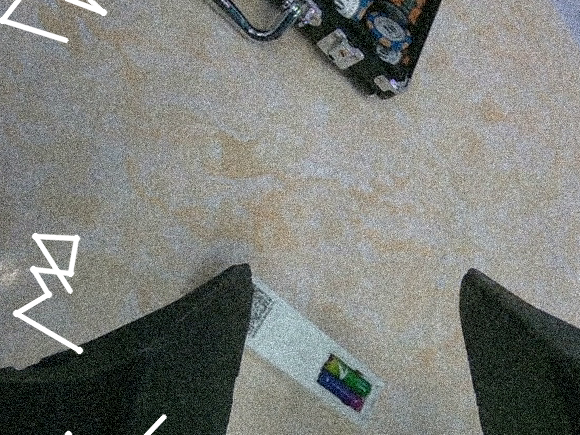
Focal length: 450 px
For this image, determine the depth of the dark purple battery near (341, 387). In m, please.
~0.299 m

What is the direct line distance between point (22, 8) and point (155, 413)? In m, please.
~0.232 m

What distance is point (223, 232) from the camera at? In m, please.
~0.285 m

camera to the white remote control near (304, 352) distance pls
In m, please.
~0.284 m

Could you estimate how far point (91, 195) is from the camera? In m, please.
~0.247 m

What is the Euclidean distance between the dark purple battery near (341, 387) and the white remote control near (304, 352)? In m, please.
~0.040 m

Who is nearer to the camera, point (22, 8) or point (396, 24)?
Point (22, 8)

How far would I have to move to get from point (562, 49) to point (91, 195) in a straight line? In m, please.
~0.644 m

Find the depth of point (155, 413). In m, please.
~0.083 m

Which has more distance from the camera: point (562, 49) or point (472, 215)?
Point (562, 49)

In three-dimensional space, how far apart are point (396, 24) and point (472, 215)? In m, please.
~0.198 m

